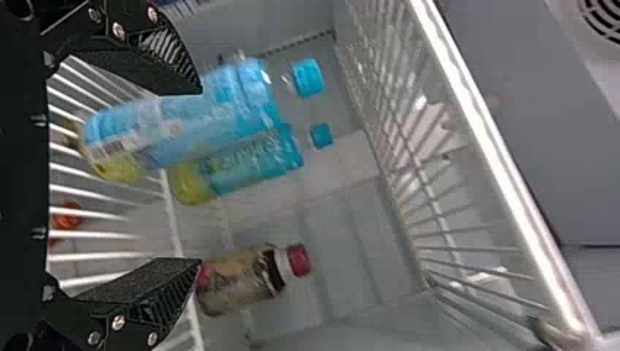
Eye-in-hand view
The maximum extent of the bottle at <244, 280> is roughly 5.0 inches.
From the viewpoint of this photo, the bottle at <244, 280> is 13.3 inches away.
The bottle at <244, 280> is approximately 2.3 inches in width.
